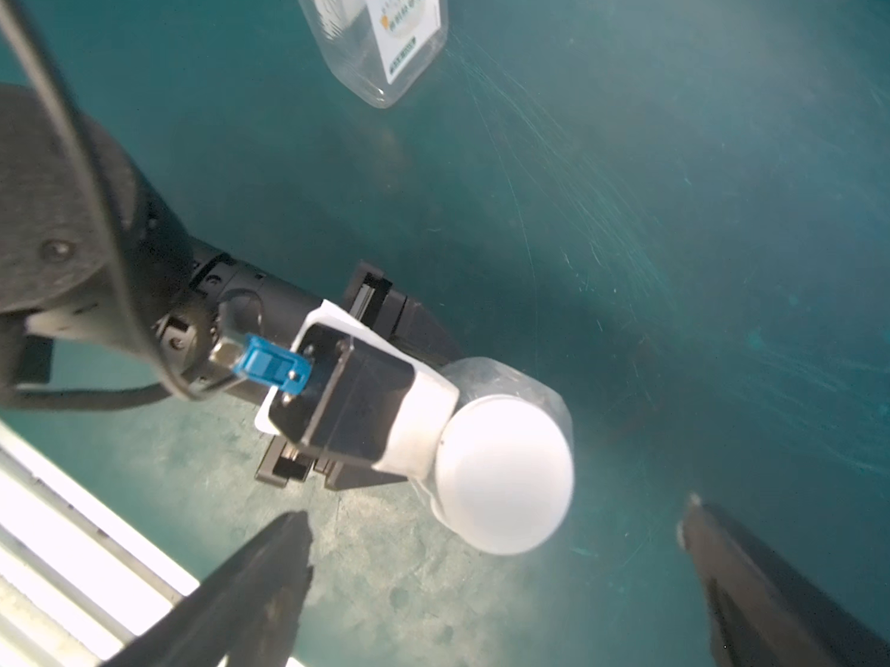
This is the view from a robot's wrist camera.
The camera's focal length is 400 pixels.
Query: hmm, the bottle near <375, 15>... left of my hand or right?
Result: left
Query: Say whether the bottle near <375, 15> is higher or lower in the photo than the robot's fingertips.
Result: higher
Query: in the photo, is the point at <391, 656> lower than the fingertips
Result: yes
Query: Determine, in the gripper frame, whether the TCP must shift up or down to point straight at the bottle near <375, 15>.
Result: up
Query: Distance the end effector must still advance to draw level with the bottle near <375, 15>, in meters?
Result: 0.231
